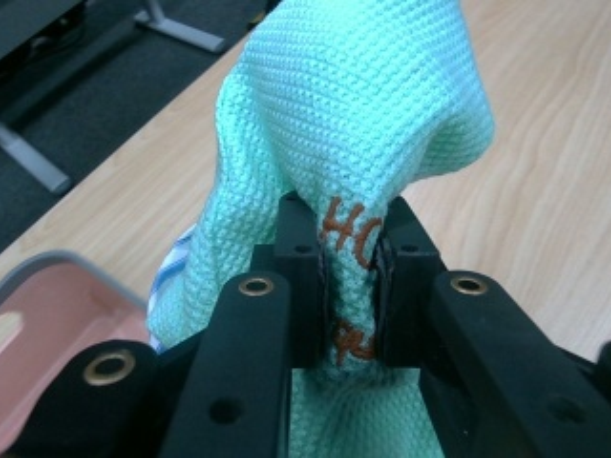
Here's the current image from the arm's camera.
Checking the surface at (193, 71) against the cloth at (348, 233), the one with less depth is the cloth at (348, 233).
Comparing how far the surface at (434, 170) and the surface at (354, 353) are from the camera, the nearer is the surface at (354, 353).
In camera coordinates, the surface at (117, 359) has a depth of 63 mm.
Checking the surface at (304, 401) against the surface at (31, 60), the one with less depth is the surface at (304, 401).
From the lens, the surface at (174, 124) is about 460 mm away.
